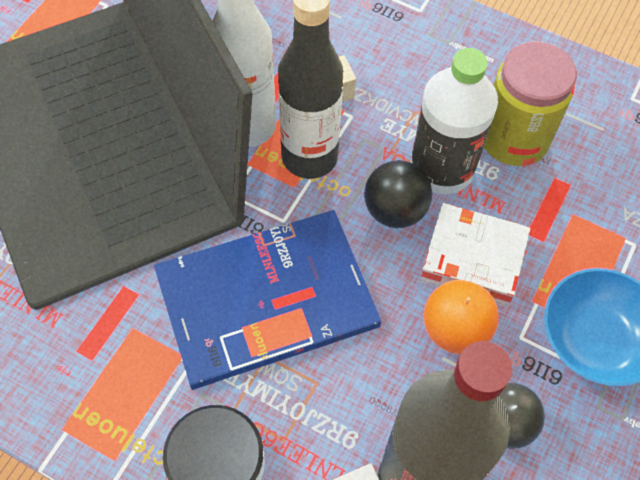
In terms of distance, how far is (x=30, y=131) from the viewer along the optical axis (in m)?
0.896

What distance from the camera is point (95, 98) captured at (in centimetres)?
91.6

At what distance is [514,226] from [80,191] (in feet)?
1.416

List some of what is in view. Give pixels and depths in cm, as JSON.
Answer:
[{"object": "book", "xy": [265, 298], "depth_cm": 80.9}]

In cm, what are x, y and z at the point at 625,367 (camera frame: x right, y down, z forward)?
(28.1, 11.7, 79.1)

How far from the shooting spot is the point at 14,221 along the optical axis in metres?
0.847

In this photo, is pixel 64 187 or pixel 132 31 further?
pixel 132 31

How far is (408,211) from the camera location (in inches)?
32.15

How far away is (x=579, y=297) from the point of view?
0.821 meters

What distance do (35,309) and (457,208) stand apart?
0.416 meters

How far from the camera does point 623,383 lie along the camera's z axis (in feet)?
2.491

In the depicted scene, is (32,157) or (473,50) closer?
(473,50)

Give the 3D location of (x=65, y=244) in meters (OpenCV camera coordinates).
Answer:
(-0.247, 0.004, 0.836)

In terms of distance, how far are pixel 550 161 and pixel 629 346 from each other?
21.3 cm

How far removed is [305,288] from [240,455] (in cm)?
17.2

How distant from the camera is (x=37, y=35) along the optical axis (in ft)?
3.137

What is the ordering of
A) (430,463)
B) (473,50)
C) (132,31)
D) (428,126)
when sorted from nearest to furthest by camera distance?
(430,463)
(473,50)
(428,126)
(132,31)

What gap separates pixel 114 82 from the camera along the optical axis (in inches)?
36.53
